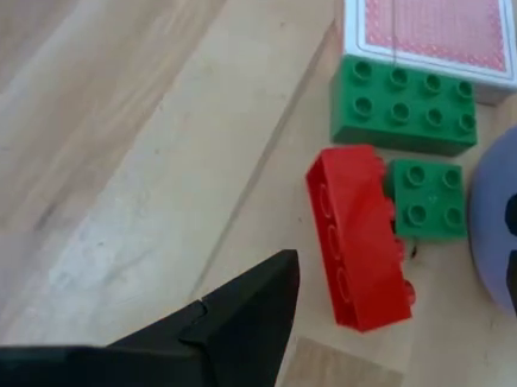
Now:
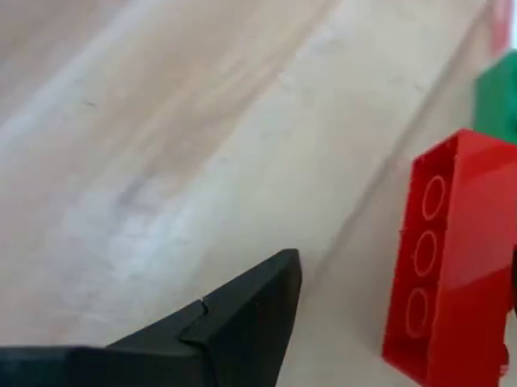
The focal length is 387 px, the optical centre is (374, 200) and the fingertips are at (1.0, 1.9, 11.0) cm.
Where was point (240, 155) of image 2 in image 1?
[139, 169]
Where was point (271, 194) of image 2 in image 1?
[169, 195]
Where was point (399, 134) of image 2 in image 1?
[270, 138]
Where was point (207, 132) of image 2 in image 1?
[107, 155]
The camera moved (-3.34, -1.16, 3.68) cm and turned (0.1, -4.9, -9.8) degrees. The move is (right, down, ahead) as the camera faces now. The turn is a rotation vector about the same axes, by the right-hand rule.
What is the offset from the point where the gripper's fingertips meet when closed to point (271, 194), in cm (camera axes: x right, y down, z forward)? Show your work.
In image 1: (169, 195)
Lens distortion: small
Corrected for the turn = (169, 195) rotated by (-0.1, 4.9, 9.8) degrees = (213, 165)
Parallax in x = 213 − 271 = -58 px
Pixels from centre = 213 − 374 = -161 px
Depth = (focal length × move right − pixels from centre × move ahead) ÷ parallax = (387 × (-3.34) − (-161) × 3.68) ÷ (-58) = (-1292.58 − (-592.48)) ÷ (-58) = -700.1 ÷ (-58) = 12.1 cm
Right of the camera = (x − centre x) × depth ÷ focal length = (271 − 374) × 12.1 ÷ 387 = -3.2 cm
Down from the camera = (y − centre y) × depth ÷ focal length = (194 − 200) × 12.1 ÷ 387 = -0.2 cm
From the fingertips = (right, down, depth) − fingertips = (-3.2, -0.2, 12.1) − (1.0, 1.9, 11.0) = (-4.2, -2.1, 1.1) cm
Would the fingertips close on that exact spot? no
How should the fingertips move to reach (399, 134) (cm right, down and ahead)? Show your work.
In image 1: (270, 138)
Lens distortion: small
Corrected for the turn = (270, 138) rotated by (-0.1, 4.9, 9.8) degrees = (316, 126)
Parallax in x = 316 − 399 = -83 px
Pixels from centre = 316 − 374 = -58 px
Depth = (focal length × move right − pixels from centre × move ahead) ÷ parallax = (387 × (-3.34) − (-58) × 3.68) ÷ (-83) = (-1292.58 − (-213.44)) ÷ (-83) = -1079.14 ÷ (-83) = 13.0 cm
Right of the camera = (x − centre x) × depth ÷ focal length = (399 − 374) × 13.0 ÷ 387 = 0.8 cm
Down from the camera = (y − centre y) × depth ÷ focal length = (134 − 200) × 13.0 ÷ 387 = -2.2 cm
From the fingertips = (right, down, depth) − fingertips = (0.8, -2.2, 13.0) − (1.0, 1.9, 11.0) = (-0.2, -4.1, 2.0) cm
Would the fingertips close on that exact spot? no
